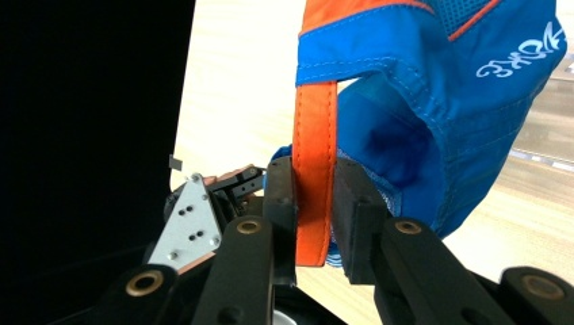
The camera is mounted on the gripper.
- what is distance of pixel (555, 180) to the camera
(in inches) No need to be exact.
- approximately 9 in
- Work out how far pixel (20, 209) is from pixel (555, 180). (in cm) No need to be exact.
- approximately 145 cm
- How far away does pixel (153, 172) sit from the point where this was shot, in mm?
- approximately 1385 mm
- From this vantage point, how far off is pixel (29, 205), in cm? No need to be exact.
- approximately 108 cm
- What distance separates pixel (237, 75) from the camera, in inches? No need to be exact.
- approximately 18 in
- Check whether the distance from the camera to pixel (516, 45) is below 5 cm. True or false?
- false
